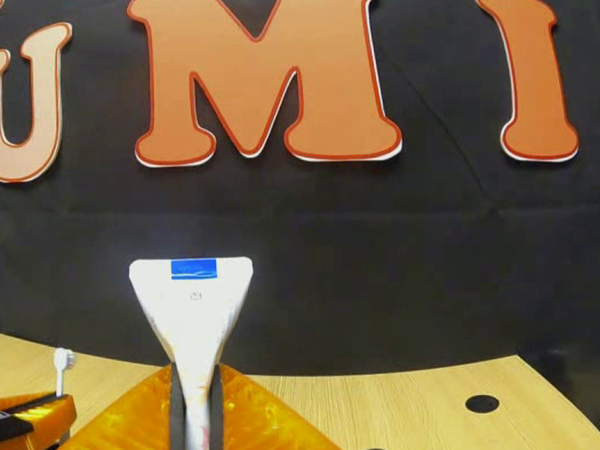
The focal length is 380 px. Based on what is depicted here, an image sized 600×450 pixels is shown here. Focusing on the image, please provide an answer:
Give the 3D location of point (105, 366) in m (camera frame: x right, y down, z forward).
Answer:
(-0.323, 0.293, 0.535)

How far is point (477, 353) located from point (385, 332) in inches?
7.37

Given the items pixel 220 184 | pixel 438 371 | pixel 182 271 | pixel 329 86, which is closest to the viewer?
pixel 182 271

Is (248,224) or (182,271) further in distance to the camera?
(248,224)

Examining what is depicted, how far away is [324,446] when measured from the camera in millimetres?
88

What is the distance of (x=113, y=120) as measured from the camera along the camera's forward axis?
0.455 m

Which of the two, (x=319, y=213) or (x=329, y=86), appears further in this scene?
(x=319, y=213)

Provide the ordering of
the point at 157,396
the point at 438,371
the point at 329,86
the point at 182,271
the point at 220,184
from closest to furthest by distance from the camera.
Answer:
1. the point at 157,396
2. the point at 182,271
3. the point at 329,86
4. the point at 220,184
5. the point at 438,371

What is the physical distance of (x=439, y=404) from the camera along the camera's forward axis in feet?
1.476

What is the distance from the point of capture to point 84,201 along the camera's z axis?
48.8 centimetres

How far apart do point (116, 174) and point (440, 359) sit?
1.998ft

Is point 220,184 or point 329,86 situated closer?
point 329,86

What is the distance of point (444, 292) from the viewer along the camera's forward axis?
1.631ft

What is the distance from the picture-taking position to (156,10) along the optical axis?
414 millimetres

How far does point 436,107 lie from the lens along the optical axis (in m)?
0.425

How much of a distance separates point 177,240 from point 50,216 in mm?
237

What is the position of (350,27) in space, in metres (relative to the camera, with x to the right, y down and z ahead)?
(0.083, -0.278, 0.405)

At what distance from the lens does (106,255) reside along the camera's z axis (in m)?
0.507

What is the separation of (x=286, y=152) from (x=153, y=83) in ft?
0.697

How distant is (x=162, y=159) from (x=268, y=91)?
17.5 cm

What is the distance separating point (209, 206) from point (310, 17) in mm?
319

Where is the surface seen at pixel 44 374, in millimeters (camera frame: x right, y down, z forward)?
(-410, 304, 461)

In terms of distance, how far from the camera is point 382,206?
18.25 inches
